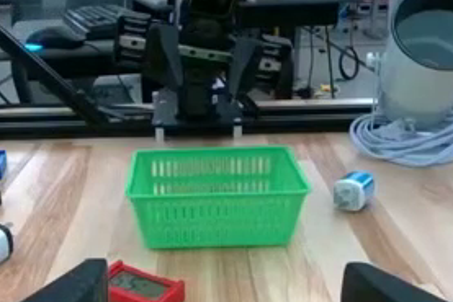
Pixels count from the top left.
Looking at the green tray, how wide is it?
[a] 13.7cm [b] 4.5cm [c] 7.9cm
a
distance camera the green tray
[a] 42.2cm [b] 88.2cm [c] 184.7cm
a
